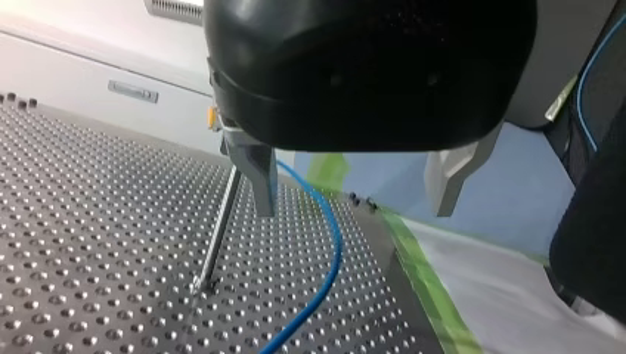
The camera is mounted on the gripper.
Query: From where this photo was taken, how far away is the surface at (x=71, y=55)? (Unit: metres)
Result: About 1.058 metres.
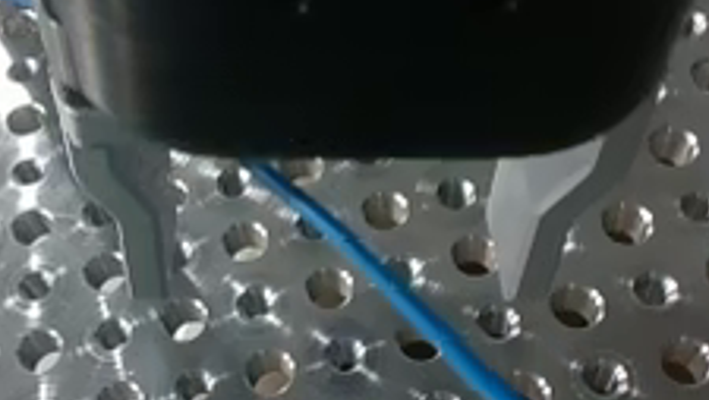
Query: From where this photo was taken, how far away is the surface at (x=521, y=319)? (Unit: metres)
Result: About 0.176 metres.
